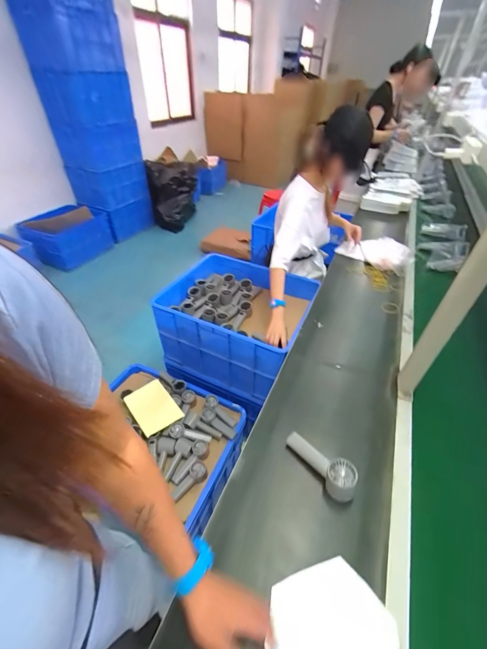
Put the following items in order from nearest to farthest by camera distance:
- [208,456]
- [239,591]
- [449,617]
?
[239,591] → [449,617] → [208,456]

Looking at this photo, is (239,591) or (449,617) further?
(449,617)

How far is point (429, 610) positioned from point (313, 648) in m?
0.373

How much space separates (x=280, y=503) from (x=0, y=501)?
536 mm

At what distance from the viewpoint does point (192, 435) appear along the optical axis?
41.63 inches

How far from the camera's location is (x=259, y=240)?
1.789 meters

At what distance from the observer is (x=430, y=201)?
2047mm

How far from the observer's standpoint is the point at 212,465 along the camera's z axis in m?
1.016

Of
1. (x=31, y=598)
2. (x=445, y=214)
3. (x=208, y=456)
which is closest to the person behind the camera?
(x=31, y=598)

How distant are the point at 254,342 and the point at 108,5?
100.18 inches

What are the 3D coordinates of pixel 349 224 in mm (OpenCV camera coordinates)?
(539, -511, 1451)

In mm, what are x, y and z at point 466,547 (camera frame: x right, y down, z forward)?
(499, 499, 637)

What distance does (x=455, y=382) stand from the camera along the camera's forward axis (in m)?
0.841

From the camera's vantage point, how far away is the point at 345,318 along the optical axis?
100.4cm

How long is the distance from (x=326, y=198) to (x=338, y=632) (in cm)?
142.5

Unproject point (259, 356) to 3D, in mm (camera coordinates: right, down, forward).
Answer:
(59, 116, 1024)

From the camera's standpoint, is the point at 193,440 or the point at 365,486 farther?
the point at 193,440

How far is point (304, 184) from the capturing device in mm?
1178

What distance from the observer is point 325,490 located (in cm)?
57.7

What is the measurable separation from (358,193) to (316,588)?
263.1 centimetres

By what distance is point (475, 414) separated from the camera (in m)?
0.783

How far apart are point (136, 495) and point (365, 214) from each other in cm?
204.5

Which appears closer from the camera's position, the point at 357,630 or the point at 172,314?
the point at 357,630
